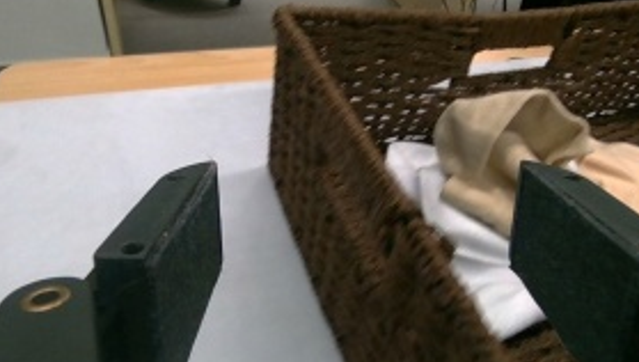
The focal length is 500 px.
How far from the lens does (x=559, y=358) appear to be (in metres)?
0.274

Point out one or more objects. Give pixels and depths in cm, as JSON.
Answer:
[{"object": "tan cloth", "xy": [500, 138], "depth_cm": 29.3}]

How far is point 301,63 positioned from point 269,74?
0.764 feet

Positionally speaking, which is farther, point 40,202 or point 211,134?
point 211,134

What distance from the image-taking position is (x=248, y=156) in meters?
0.381

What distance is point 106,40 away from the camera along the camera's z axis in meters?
1.446

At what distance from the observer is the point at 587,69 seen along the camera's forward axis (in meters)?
0.406

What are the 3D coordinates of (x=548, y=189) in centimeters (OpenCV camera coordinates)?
(4.1, 0.1, 8.9)

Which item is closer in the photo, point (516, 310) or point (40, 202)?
point (516, 310)

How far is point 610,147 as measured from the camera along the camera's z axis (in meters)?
0.408

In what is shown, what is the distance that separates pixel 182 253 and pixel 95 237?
260 mm

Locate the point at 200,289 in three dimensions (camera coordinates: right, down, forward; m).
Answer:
(-0.021, 0.019, 0.089)

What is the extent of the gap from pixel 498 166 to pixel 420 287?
0.146 m

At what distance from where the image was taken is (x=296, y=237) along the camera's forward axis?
31.6 cm

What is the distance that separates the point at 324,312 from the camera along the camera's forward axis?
28.4cm

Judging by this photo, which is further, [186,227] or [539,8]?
[539,8]

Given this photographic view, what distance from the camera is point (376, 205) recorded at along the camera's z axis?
197 millimetres

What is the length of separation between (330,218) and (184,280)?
0.582ft
